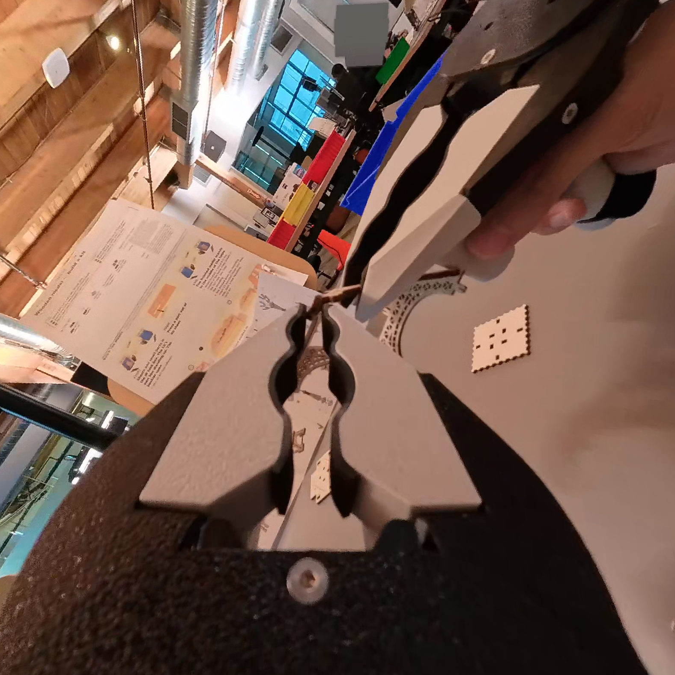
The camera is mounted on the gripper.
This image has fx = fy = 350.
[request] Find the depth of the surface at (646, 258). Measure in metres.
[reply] 0.222 m
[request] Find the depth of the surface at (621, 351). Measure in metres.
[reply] 0.204 m
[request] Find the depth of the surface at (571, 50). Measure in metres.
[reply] 0.120 m
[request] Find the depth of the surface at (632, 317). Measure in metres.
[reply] 0.210 m
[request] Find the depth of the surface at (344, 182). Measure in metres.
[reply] 2.235 m
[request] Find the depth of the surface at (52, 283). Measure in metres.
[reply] 0.598 m
